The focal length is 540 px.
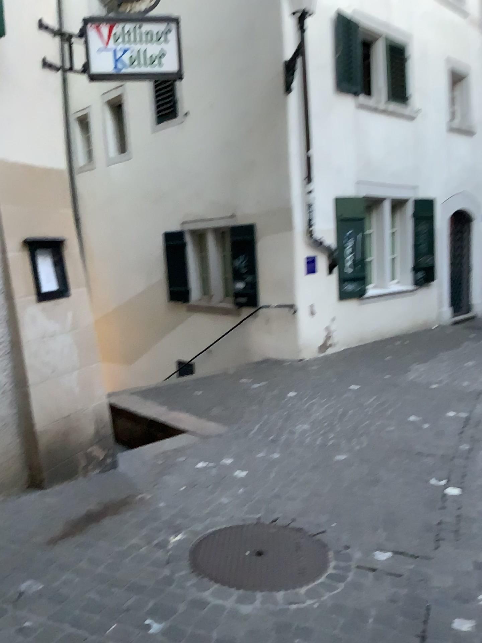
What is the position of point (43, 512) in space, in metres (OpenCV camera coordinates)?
(-1.18, 1.19, 3.21)

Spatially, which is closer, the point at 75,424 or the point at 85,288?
the point at 75,424

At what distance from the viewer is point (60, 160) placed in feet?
13.4

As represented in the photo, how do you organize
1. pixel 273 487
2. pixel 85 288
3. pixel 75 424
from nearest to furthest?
1. pixel 273 487
2. pixel 75 424
3. pixel 85 288

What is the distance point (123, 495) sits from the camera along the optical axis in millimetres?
3539

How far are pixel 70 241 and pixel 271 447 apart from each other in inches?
91.8

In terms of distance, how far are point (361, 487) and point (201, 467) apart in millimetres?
1248

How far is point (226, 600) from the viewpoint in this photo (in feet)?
7.51

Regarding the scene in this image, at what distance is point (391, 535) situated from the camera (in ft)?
9.65

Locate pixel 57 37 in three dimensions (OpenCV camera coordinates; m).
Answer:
(-1.35, -2.04, 3.95)

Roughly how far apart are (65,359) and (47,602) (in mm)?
1950

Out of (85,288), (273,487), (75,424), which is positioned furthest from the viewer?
(85,288)

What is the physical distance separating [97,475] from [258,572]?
1882 mm

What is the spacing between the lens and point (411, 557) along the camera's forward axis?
8.86 ft

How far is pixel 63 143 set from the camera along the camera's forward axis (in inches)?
163

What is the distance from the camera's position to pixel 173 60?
13.6 ft

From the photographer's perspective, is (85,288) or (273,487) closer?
(273,487)

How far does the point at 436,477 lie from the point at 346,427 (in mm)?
1278

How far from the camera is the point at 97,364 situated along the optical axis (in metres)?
4.57

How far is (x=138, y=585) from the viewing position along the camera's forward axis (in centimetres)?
239

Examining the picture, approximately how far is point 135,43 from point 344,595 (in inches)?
153

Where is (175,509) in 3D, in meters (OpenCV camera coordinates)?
(-0.39, 1.20, 3.28)
